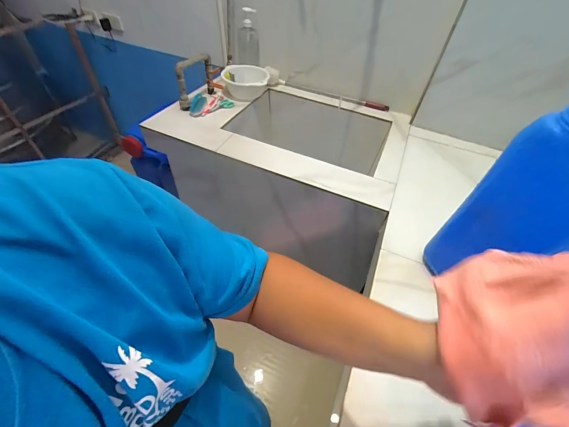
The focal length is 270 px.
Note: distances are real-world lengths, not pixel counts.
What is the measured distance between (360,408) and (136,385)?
417 mm

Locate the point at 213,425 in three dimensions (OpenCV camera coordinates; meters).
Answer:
(-0.080, 0.237, 0.298)

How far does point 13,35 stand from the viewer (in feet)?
5.451

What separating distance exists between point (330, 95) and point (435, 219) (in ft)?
2.365

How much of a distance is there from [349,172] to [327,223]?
18.0 cm

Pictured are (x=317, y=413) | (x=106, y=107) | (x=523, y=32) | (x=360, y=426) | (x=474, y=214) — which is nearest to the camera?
(x=360, y=426)

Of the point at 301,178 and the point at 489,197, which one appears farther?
the point at 301,178

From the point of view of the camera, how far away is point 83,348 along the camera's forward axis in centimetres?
16.2

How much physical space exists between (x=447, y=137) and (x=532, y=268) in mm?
963

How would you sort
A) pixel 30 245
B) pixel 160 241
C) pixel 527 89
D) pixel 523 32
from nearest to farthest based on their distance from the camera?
pixel 30 245
pixel 160 241
pixel 523 32
pixel 527 89

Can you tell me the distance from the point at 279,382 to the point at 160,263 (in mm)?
1584

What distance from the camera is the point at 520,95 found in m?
0.894

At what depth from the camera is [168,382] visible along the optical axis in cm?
20.3

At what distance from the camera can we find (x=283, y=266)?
344mm

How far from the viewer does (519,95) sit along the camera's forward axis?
895 mm

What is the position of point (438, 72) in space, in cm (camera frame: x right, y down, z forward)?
(53.5, -49.0, 92.6)

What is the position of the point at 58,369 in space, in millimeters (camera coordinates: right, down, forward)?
(-129, 89, 152)

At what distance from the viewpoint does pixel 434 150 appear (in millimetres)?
975

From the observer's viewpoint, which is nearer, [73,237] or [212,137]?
[73,237]

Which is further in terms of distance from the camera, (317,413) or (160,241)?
(317,413)

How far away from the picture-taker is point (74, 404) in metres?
0.158

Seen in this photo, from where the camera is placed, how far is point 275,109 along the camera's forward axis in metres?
1.222

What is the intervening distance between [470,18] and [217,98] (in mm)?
918
